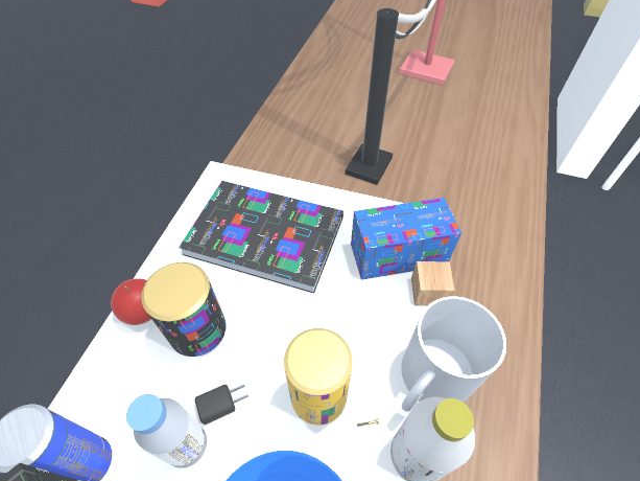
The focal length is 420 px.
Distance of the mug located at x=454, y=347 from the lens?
It's about 53.1cm away.

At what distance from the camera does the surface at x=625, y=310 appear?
About 134.3cm from the camera.

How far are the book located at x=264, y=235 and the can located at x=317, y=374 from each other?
They're about 27.2cm apart.

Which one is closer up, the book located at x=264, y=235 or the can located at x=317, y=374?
Pretty sure it's the can.

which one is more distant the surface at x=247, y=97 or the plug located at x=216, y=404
The surface at x=247, y=97 is farther.

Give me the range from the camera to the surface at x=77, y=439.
I'd say 39.4cm.

